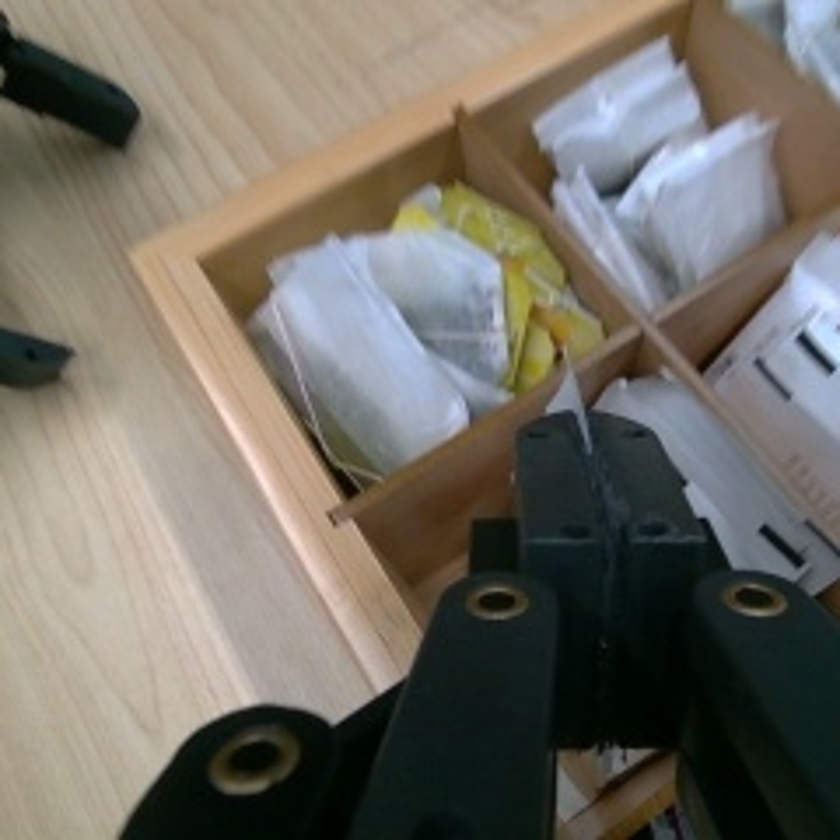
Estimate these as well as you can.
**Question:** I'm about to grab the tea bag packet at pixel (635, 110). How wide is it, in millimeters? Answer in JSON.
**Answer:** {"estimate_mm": 23}

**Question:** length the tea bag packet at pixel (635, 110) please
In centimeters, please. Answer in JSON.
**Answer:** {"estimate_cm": 3.9}

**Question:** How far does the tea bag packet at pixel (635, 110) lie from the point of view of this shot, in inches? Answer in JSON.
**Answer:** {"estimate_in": 7.5}

